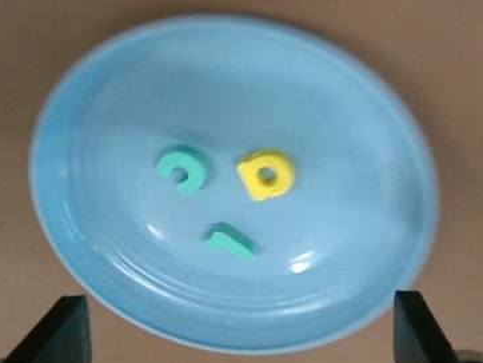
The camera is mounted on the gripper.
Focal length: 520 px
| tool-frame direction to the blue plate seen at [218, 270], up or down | down |
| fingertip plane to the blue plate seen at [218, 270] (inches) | 5.3 |
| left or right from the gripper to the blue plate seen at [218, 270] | left |
